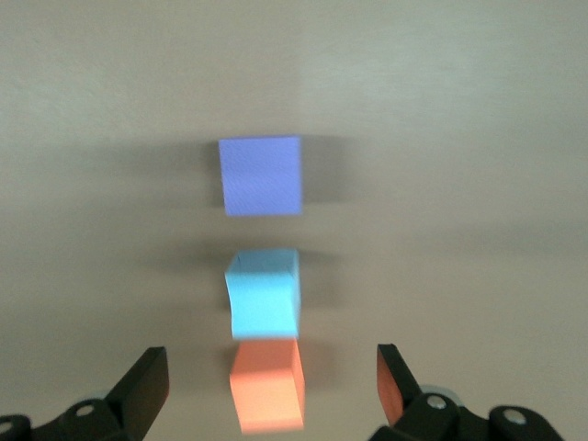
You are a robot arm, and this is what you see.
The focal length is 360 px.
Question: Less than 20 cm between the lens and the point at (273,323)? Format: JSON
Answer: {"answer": false}

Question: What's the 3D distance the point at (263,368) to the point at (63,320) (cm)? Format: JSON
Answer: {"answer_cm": 23.7}

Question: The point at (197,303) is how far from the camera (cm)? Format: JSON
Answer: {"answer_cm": 38.3}

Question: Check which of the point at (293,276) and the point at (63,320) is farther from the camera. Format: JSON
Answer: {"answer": "point at (63,320)"}

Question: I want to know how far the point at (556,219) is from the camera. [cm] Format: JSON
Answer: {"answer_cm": 33.7}

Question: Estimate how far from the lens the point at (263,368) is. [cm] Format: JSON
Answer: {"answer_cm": 34.8}

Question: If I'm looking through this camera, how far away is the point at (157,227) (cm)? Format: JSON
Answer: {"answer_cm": 35.8}

